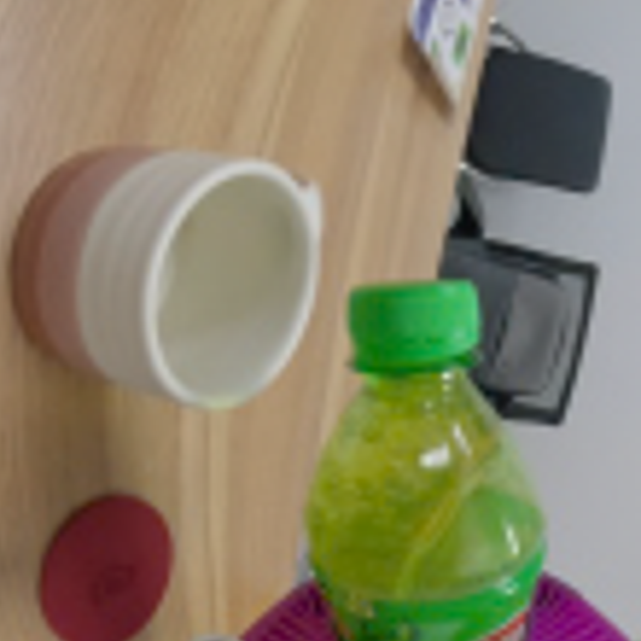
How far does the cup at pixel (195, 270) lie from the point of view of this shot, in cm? 18.9 cm
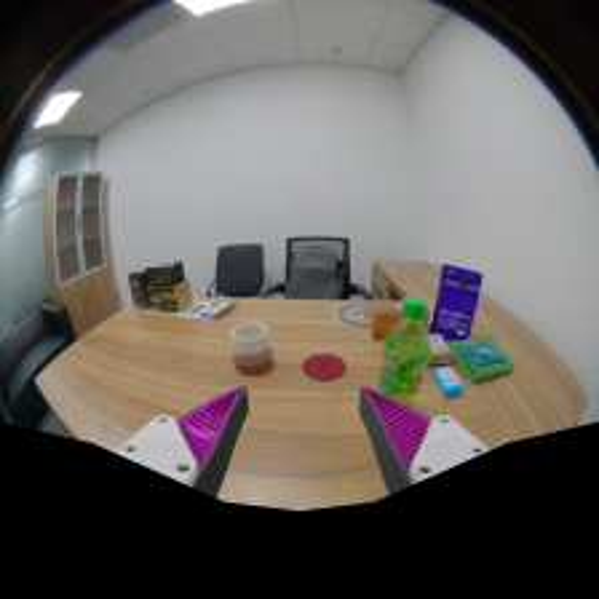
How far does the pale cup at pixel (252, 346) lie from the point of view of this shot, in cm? 41.4 cm
